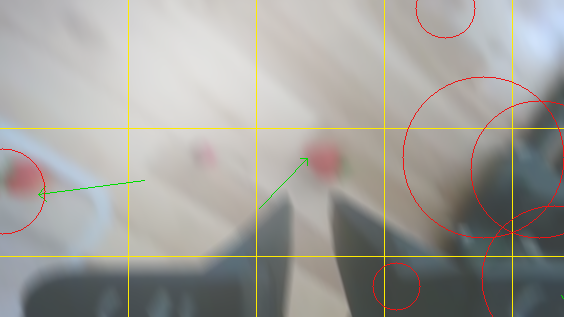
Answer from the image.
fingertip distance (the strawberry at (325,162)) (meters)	0.152
